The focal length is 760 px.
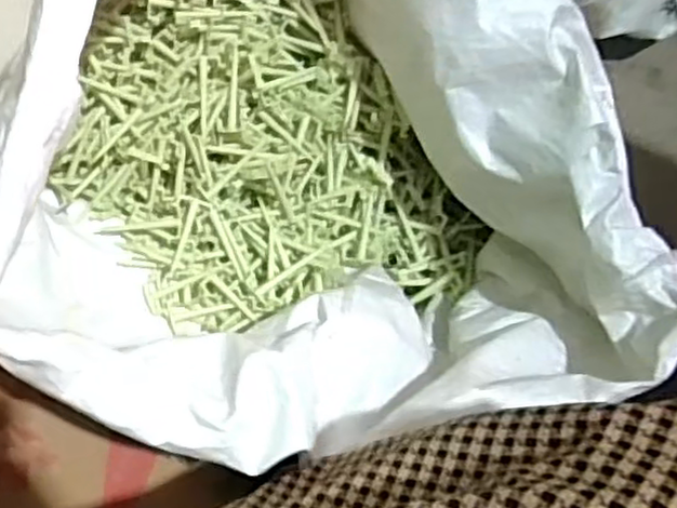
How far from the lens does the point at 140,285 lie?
83.2 centimetres

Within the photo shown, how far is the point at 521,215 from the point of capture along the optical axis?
2.785ft

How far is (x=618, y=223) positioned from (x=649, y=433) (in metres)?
0.339

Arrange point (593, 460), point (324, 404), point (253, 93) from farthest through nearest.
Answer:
point (253, 93) → point (324, 404) → point (593, 460)

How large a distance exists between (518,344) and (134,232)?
1.383 feet

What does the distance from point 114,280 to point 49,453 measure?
0.203m

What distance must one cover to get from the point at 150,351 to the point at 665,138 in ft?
2.802

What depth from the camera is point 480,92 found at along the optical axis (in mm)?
792

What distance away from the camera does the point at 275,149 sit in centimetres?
86.6

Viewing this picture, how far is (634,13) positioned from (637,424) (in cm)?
84.7

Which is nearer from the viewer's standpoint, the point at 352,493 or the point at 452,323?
the point at 352,493

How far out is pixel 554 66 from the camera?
760mm

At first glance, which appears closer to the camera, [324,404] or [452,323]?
[324,404]

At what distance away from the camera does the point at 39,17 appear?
0.600 m

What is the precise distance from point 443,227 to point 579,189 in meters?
0.247

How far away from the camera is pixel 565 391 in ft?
2.286

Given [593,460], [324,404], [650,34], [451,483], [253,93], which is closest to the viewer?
[593,460]

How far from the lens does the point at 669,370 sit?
2.371 ft

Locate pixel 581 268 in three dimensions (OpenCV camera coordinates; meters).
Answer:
(0.224, 0.012, 0.815)

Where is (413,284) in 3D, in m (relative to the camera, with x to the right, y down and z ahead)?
(0.084, 0.037, 0.999)

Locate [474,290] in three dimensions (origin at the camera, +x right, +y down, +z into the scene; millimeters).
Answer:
(148, 41, 951)

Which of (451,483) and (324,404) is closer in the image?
(451,483)

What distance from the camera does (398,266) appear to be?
1003 millimetres
